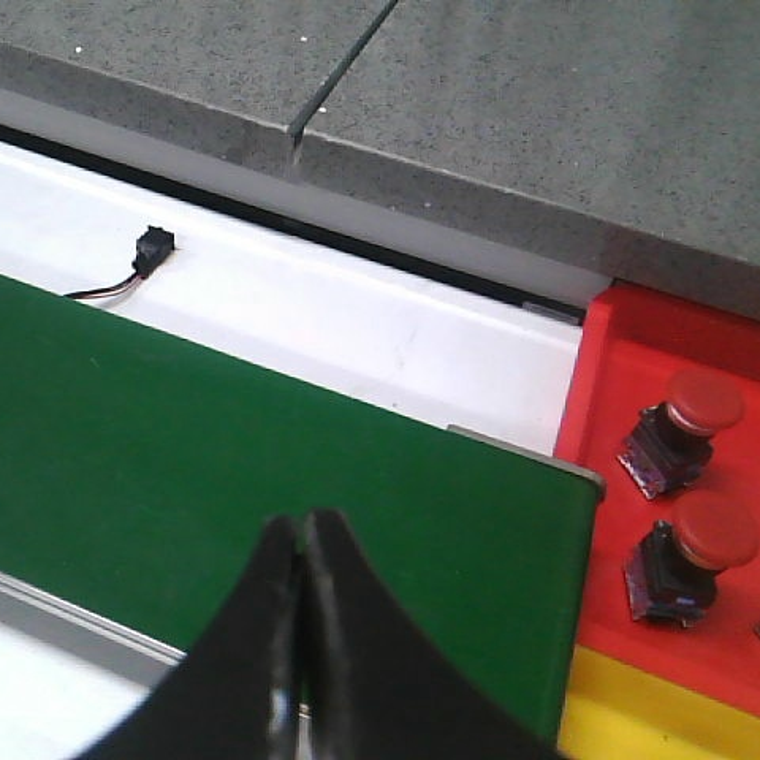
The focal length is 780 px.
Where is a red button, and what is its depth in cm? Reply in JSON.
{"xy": [718, 534], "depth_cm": 34.6}
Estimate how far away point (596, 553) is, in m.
0.418
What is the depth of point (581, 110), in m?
0.534
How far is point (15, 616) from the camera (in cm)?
38.5
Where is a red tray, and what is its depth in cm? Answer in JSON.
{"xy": [643, 333], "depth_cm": 50.9}
